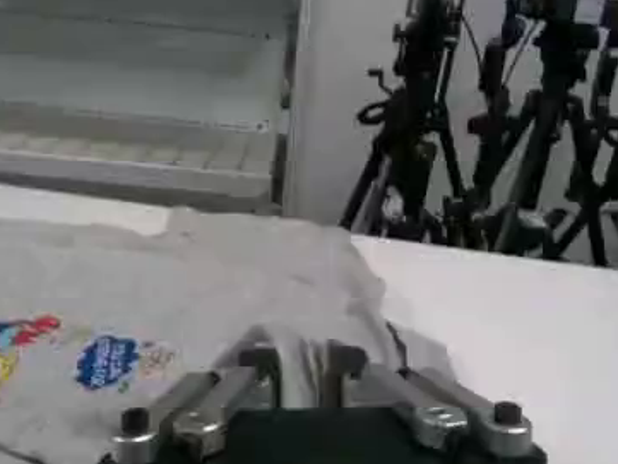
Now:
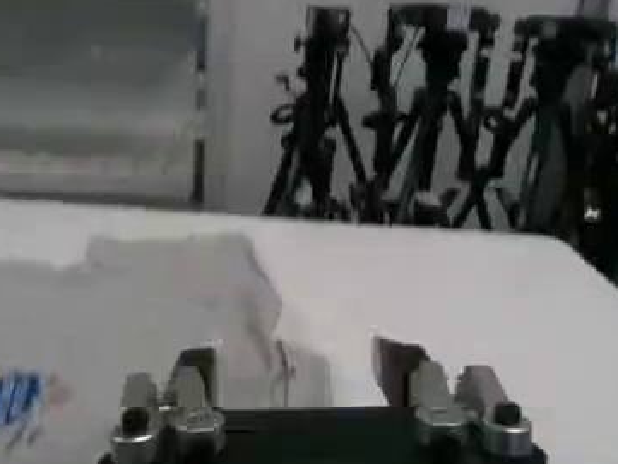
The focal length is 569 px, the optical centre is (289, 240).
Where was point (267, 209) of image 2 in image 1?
[345, 222]
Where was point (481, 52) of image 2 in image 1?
[610, 52]
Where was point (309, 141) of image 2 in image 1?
[404, 144]
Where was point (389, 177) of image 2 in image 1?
[489, 191]
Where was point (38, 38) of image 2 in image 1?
[116, 19]
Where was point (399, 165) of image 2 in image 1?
[501, 178]
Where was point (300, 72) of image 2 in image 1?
[396, 67]
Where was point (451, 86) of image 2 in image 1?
[572, 90]
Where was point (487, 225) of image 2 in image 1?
[599, 254]
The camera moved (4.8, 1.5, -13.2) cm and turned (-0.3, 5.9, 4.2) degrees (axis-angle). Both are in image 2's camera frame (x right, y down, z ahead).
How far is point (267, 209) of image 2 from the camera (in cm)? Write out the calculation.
Same point in image 1: (345, 222)
Lens distortion: small
Corrected for the turn = (345, 222) rotated by (0.3, -5.9, -4.2) degrees = (285, 217)
Disparity in x = 285 - 267 = 18 px
Pixels from centre = 285 - 289 = -4 px
Depth = (focal length · move right - pixels from centre · move ahead) / disparity = (569 · 4.8 - (-4) · (-13.2)) / 18 = (2731.2 - 52.8) / 18 = 2678.4 / 18 = 148.8 cm
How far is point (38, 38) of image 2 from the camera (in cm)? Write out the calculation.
Same point in image 1: (116, 19)
Lens distortion: small
Corrected for the turn = (116, 19) rotated by (0.3, -5.9, -4.2) degrees = (32, 23)
Disparity in y = 23 - 38 = -15 px
Pixels from centre = 23 - 240 = -217 px
Depth = (focal length · move down - pixels from centre · move ahead) / disparity = (569 · 1.5 - (-217) · (-13.2)) / (-15) = (853.5 - 2864.4) / (-15) = -2010.9 / (-15) = 134.1 cm
